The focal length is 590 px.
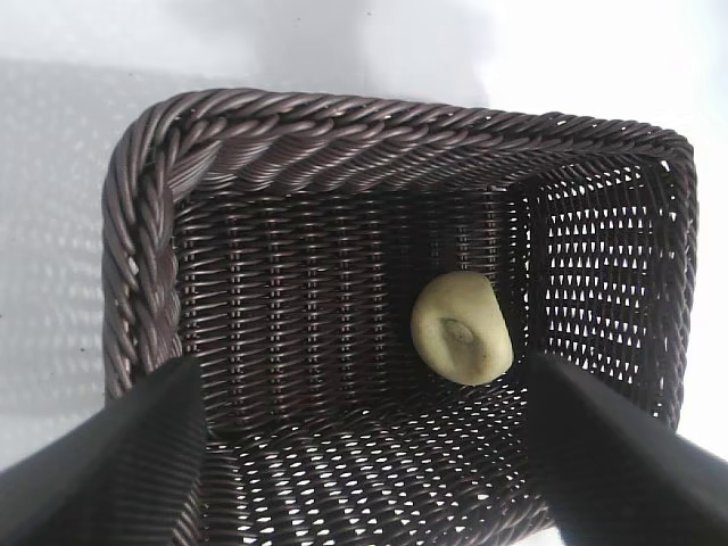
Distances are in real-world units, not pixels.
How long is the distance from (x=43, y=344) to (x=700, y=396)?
500mm

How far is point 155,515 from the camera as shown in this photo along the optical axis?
9.4 centimetres

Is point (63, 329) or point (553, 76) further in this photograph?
point (553, 76)

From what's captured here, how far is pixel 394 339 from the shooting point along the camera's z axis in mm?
325

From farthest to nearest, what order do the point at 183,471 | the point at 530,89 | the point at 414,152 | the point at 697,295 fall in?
the point at 697,295 > the point at 530,89 > the point at 414,152 > the point at 183,471

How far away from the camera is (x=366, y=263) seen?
0.31 meters

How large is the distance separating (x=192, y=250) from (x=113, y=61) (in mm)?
87

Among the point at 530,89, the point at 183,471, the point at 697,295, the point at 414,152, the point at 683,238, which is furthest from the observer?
the point at 697,295

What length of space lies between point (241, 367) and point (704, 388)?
0.42 m

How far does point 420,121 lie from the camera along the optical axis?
21.2 cm

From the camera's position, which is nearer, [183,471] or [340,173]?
[183,471]

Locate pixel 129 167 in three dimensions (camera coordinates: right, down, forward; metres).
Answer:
(-0.069, -0.026, 0.168)

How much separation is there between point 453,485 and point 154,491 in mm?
212

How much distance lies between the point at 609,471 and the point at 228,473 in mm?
210

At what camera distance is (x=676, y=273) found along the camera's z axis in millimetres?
304

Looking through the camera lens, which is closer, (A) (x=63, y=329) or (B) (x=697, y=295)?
(A) (x=63, y=329)

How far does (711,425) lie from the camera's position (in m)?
0.52

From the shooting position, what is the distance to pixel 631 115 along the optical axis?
426mm

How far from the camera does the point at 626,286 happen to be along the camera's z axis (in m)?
0.32

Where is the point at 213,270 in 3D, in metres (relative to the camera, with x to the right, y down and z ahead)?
(-0.073, 0.006, 0.271)

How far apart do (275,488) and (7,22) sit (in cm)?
22.0

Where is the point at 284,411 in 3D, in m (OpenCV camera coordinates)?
(-0.043, 0.077, 0.294)

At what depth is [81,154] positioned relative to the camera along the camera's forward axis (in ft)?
0.82
